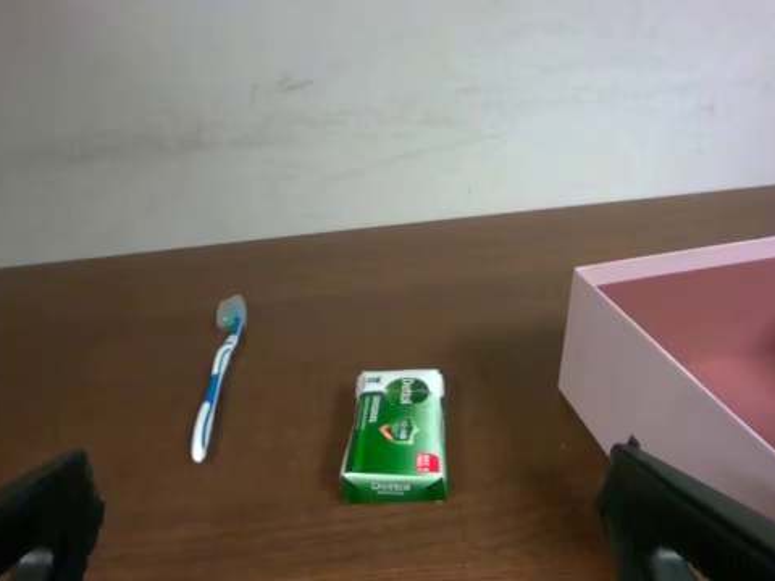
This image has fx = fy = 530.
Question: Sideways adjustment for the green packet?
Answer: right 2 centimetres

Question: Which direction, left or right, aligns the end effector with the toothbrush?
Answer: left

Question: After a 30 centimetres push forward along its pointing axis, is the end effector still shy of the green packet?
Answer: no

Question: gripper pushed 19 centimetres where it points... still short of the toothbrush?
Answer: yes

